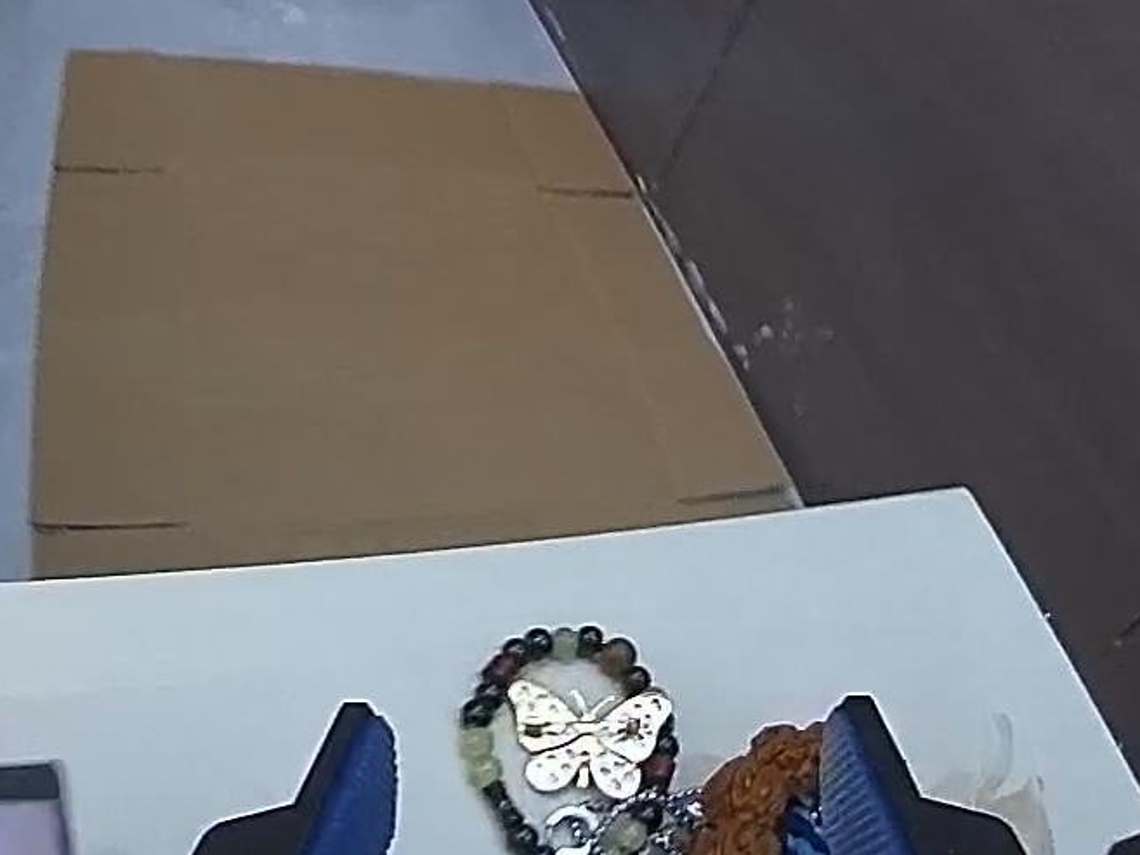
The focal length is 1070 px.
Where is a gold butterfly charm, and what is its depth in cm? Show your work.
Position in the image: (566, 741)
Opposite edges: (517, 736), (654, 747)
Apparent span = √((654 - 517)² + (747 - 736)²) = 137 px
Real span ≈ 3.6 cm
Distance from the camera = focal length × real span / apparent span = 1070 × 3.6 / 137 = 28.1 cm
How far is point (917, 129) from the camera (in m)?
0.887
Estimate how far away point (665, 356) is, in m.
1.118
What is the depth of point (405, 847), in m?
0.239
